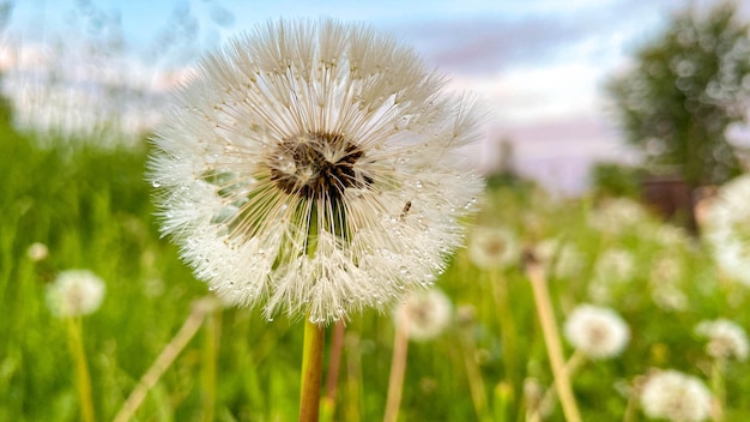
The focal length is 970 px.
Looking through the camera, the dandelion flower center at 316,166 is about 13.9 cm away.
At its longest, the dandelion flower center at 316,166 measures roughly 1.5 cm.
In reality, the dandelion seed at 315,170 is 4.7 cm wide.
